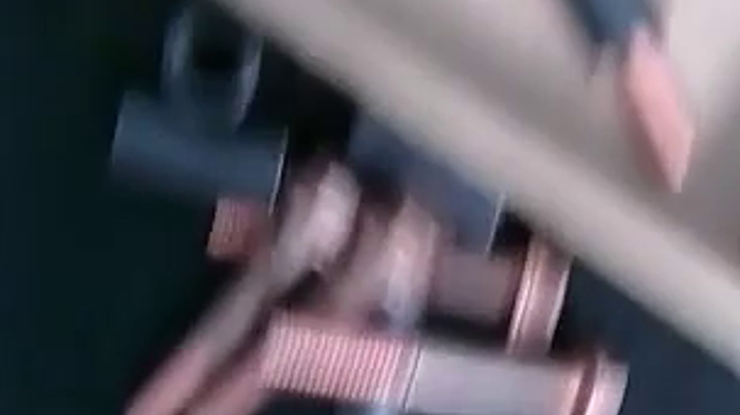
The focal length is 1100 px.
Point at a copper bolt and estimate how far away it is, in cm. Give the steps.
Location: (565, 401)
Edge pixels: (268, 333), (615, 414)
Size in the image = sqrt((615 - 268)**2 + (414 - 333)**2) = 356 px
Real size ~ 7.5 cm
Depth = focal length * real size / size in the image = 1100 * 7.5 / 356 = 23.2 cm
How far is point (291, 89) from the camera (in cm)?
23.6
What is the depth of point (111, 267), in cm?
24.5
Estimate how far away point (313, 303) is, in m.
0.235
